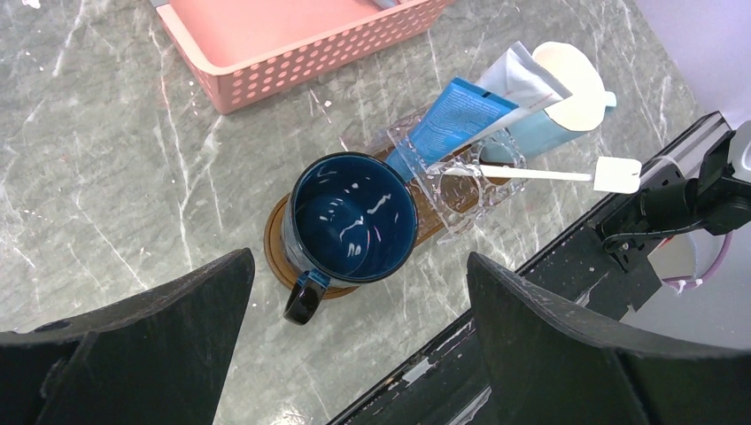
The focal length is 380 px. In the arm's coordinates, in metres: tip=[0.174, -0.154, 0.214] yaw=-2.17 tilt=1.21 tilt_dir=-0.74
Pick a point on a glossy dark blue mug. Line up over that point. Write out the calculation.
Glossy dark blue mug: pixel (351, 212)
Spot straight below the gripper: (309, 286)
Gap right in the picture ~ 0.043 m
Gap up in the picture ~ 0.070 m
Picture right, in the arm's axes = (cos(yaw), sin(yaw)) = (cos(-2.17), sin(-2.17)) = (-0.564, -0.826)
Picture up, in the arm's axes = (-sin(yaw), cos(yaw)) = (0.826, -0.564)
Move = gap right * picture right + gap up * picture up = 0.043 * (-0.564, -0.826) + 0.070 * (0.826, -0.564) = (0.034, -0.075) m
Target = tip + move = (0.174, -0.154) + (0.034, -0.075) = (0.208, -0.229) m
Length of the move = sqrt(0.034**2 + (-0.075)**2) = 0.082 m
Lined up before the move (within 0.02 m)? 0.082 >= 0.02, so no
